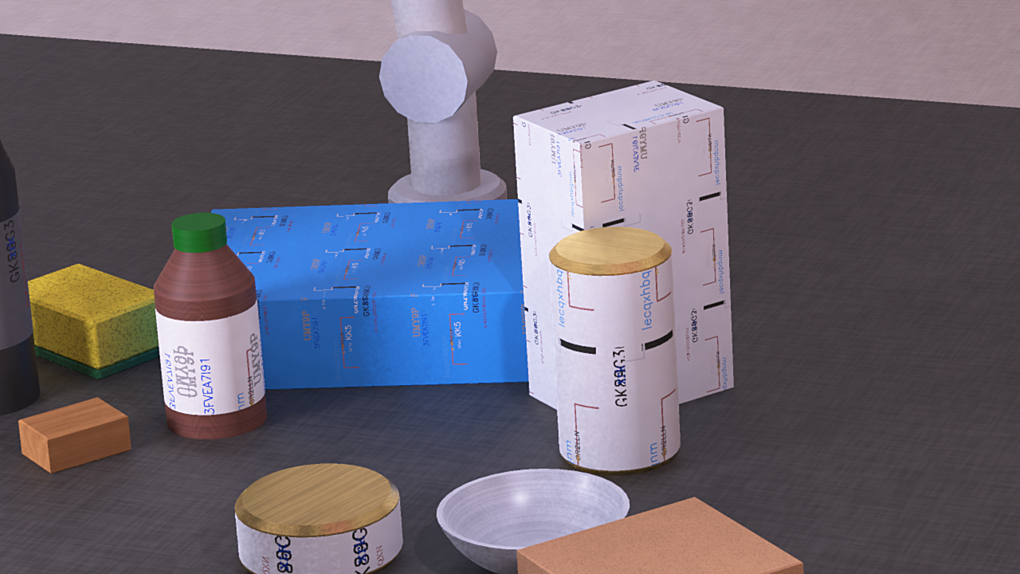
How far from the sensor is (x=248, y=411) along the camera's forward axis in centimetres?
196.8

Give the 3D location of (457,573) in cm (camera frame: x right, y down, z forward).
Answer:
(-2.7, 14.6, 178.3)

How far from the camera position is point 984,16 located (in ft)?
16.001

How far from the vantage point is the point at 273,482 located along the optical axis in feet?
5.959

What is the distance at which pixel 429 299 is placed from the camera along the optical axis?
6.566 feet

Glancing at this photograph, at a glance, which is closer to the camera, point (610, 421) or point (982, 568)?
point (982, 568)

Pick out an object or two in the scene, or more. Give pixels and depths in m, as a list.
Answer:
- block (74,435): 1.932 m
- sponge (92,321): 2.046 m

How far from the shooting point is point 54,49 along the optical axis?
2702mm

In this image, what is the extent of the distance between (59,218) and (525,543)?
0.639m

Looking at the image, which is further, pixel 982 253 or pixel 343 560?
pixel 982 253

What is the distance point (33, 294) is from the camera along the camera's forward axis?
2.091 m

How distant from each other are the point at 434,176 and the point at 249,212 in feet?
0.442

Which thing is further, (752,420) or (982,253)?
(982,253)

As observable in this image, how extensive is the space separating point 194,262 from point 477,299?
0.169 meters

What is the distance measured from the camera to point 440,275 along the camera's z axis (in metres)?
2.029

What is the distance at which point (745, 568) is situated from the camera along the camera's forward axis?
1.670 m

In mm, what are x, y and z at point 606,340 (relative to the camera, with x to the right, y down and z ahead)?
(51, 29, 1853)

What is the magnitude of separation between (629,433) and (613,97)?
0.203 meters
